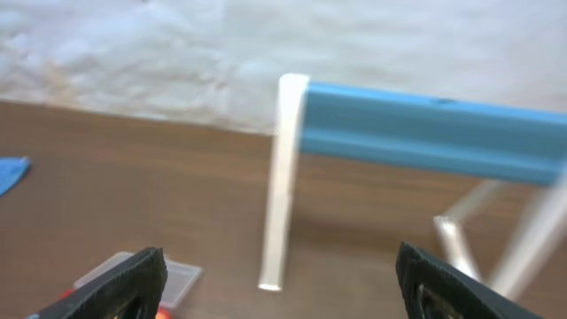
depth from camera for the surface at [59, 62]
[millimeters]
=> That's 596 mm.
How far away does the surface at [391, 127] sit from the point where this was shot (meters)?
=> Roughly 0.277 m from the viewpoint.
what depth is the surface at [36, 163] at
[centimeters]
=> Looks like 54.1 cm.
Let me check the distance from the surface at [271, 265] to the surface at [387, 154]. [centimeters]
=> 20.5 cm
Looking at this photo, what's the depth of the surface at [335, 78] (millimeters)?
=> About 553 mm.
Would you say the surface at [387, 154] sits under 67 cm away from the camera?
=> yes
